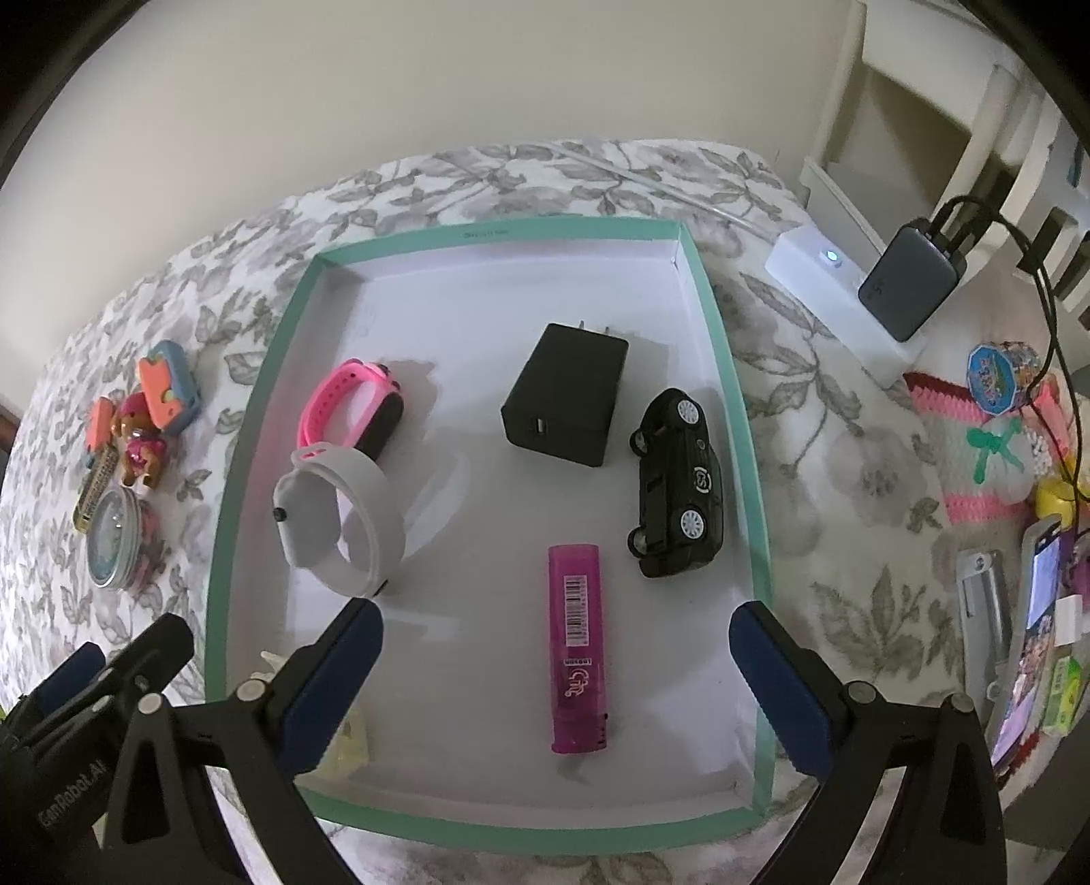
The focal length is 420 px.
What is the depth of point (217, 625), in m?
0.136
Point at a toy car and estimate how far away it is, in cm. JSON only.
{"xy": [679, 533], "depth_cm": 13.4}
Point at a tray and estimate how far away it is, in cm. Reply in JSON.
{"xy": [452, 306], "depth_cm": 21.8}
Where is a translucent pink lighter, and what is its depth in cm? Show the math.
Pixel: (573, 564)
Opposite edges: (550, 649), (603, 648)
Span in pixels = sqrt((603 - 550)**2 + (649 - 648)**2) = 53 px
True span ~ 1.9 cm
Depth = focal length * true span / span in pixels = 420 * 1.9 / 53 = 15.1 cm
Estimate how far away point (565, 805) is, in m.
0.129
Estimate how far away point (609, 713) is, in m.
0.143
